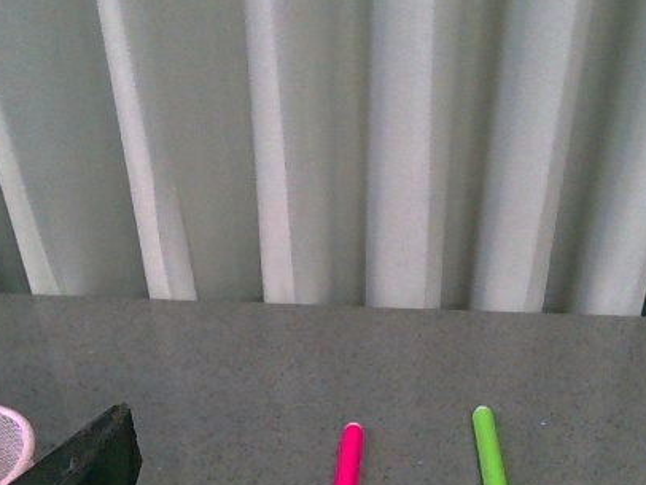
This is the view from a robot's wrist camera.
[INFO] camera depth of the point at (194, 185) (millimeters): 628
[INFO] the point at (610, 123) → the point at (642, 353) length (millimeters): 214
[INFO] depth of the point at (191, 306) (millimeters): 661
[INFO] the point at (642, 353) camera distance (millimeters): 569
